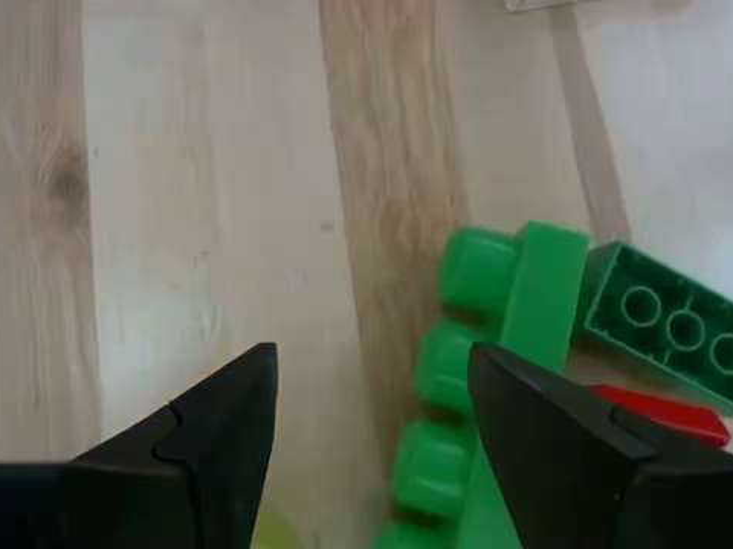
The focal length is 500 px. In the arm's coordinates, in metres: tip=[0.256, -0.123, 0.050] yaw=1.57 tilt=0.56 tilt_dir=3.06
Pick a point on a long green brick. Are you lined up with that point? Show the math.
Long green brick: pixel (541, 311)
Spot straight below the gripper: (358, 372)
Offset right in the picture ≈ 0.050 m
Offset up in the picture ≈ 0.016 m
Picture right, in the arm's axes = (cos(yaw), sin(yaw)) = (cos(1.57), sin(1.57)) = (0.001, 1.000)
Picture up, in the arm's axes = (-sin(yaw), cos(yaw)) = (-1.000, 0.001)
Move = offset right · picture right + offset up · picture up = 0.050 · (0.001, 1.000) + 0.016 · (-1.000, 0.001) = (-0.016, 0.050) m
New position = tip + move = (0.256, -0.123) + (-0.016, 0.050) = (0.240, -0.073) m
Length of the move = √((-0.016)² + 0.050²) = 0.052 m
Lined up (within 0.02 m)? 0.052 ≥ 0.02, so no
